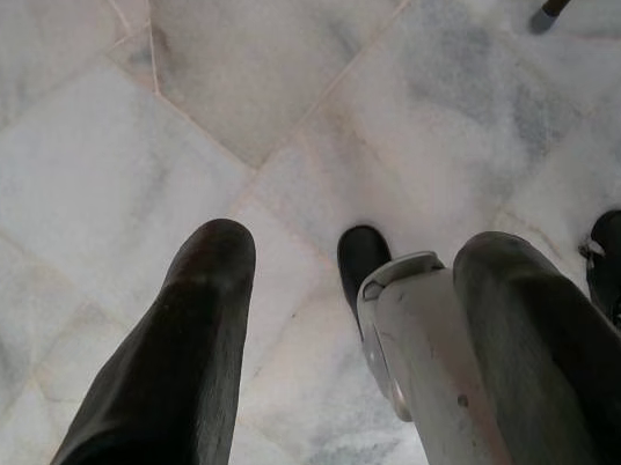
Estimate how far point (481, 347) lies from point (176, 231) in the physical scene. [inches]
23.4 inches.

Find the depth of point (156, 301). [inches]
2.8 inches.

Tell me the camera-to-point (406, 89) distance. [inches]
24.0 inches.

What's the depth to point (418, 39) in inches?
23.7 inches.

